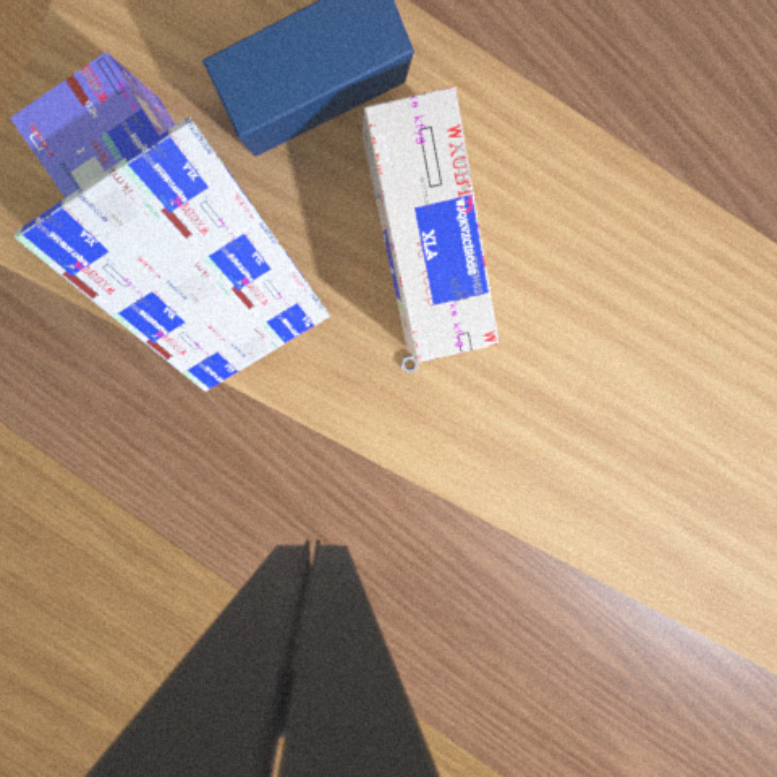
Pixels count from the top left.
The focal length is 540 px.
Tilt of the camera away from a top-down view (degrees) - 13°
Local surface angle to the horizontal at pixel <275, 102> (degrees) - 0°
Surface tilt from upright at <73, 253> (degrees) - 50°
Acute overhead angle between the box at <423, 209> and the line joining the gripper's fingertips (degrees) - 77°
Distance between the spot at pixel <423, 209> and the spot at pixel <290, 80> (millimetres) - 88mm
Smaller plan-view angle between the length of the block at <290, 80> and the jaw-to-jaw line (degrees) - 25°
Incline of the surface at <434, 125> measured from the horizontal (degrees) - 0°
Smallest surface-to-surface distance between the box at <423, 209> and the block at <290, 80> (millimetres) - 15mm
